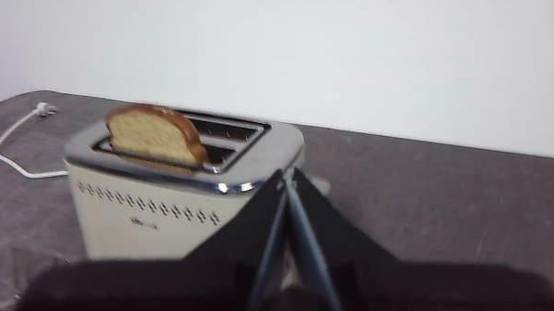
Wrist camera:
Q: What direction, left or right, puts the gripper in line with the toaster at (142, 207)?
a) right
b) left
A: b
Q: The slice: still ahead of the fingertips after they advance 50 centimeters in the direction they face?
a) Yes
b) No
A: b
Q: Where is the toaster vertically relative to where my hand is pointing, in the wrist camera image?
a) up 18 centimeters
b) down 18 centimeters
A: b
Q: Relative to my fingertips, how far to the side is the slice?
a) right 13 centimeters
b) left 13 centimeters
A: b
